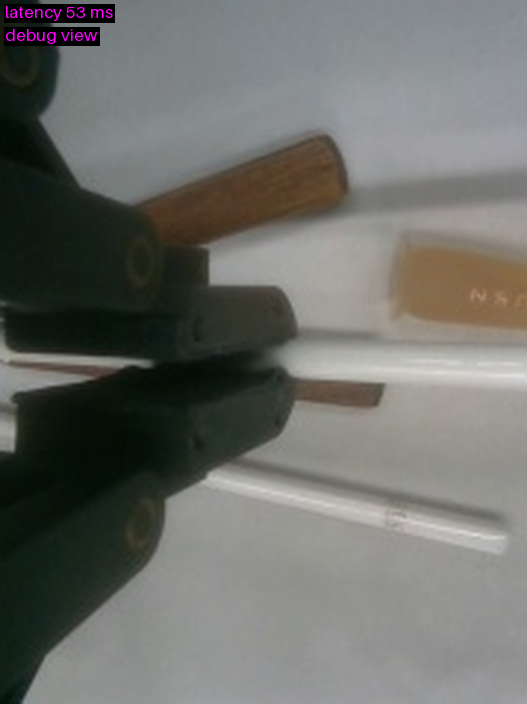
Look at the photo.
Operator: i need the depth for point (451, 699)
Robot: Roughly 190 mm.
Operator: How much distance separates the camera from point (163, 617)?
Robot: Roughly 196 mm.
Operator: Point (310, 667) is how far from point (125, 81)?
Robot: Roughly 172 mm.
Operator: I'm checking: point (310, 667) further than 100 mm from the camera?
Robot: Yes.
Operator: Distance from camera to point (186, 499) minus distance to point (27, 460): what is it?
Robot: Roughly 113 mm.
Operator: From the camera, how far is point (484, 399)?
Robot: Roughly 169 mm.
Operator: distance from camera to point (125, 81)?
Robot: Roughly 162 mm.
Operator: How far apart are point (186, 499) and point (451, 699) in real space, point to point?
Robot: Roughly 96 mm.
